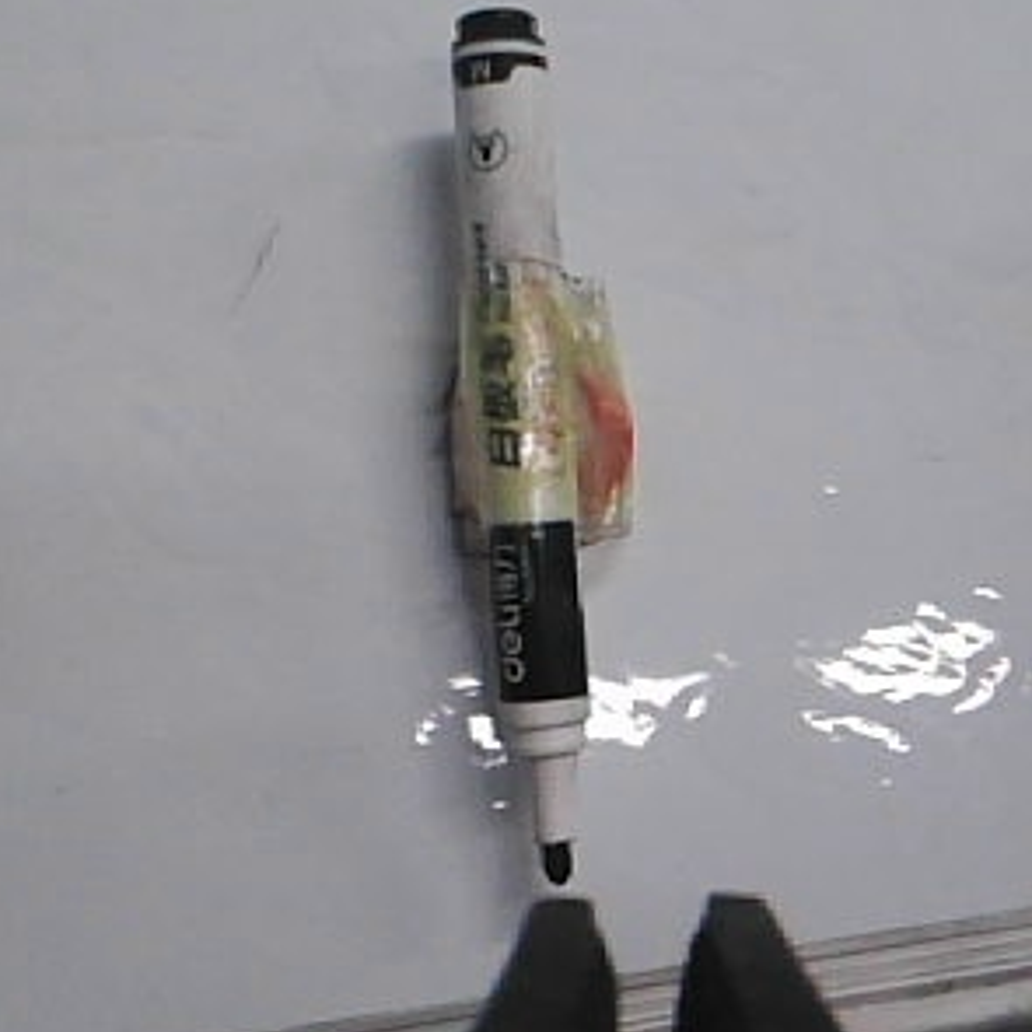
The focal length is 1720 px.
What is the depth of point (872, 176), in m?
0.31
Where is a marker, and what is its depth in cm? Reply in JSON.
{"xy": [498, 61], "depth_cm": 26.6}
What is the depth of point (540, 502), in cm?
26.7
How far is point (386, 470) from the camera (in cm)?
28.8
